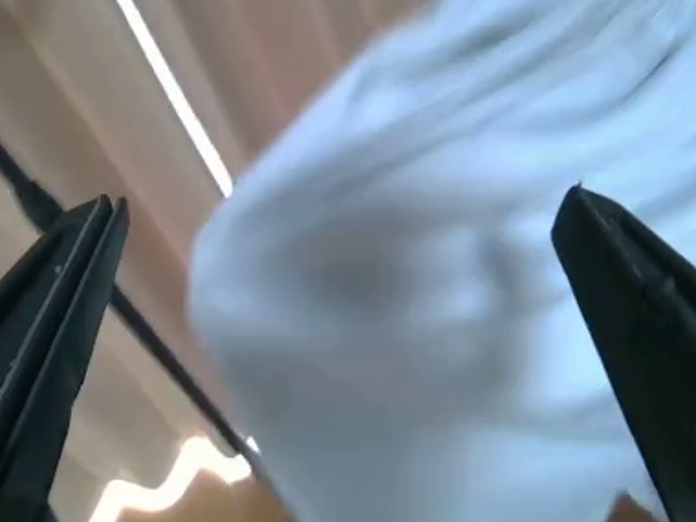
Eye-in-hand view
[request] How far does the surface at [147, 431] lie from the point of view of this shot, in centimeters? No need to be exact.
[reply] ~102 centimeters.
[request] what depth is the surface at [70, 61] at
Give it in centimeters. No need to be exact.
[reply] ~58 centimeters.
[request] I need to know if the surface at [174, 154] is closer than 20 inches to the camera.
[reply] No.
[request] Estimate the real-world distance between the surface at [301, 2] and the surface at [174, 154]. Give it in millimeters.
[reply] ~227 millimeters.
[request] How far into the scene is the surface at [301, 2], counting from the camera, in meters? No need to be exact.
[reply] ~0.65 meters.
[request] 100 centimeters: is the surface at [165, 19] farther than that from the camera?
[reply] No.
